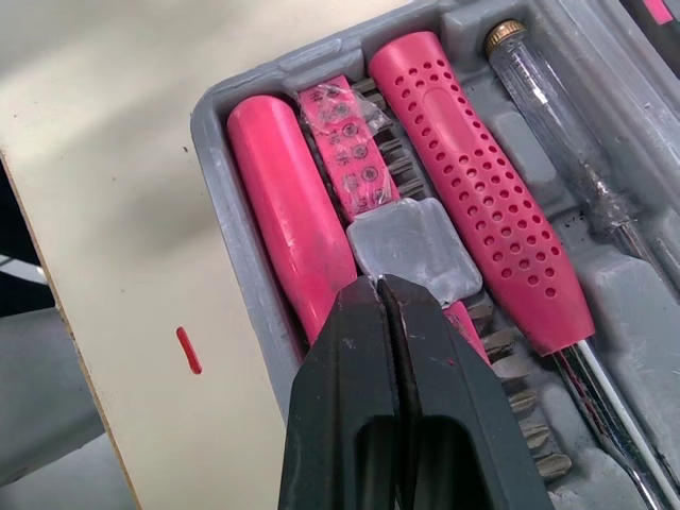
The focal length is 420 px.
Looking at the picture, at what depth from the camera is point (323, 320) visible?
111 mm

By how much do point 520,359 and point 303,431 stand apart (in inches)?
2.84

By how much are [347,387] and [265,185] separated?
74mm

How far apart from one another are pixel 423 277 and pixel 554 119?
0.194 ft

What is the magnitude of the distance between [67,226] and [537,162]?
0.160 metres

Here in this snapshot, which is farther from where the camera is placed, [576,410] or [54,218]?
[54,218]

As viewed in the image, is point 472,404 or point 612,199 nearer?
point 472,404

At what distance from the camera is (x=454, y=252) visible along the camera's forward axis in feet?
0.381

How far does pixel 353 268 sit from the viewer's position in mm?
114

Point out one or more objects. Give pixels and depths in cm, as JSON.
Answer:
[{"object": "smooth pink handle", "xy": [288, 202], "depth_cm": 11.7}]

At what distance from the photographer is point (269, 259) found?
121 mm

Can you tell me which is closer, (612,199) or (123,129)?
(612,199)

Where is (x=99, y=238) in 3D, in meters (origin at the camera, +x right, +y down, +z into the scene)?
(-0.086, -0.007, 0.146)

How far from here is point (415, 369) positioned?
6.3cm

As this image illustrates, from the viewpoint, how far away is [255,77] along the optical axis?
0.420 feet

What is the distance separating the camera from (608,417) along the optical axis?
0.099 m

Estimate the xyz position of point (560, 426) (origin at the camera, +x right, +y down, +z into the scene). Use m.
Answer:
(0.054, 0.042, 0.102)

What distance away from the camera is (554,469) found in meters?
0.097
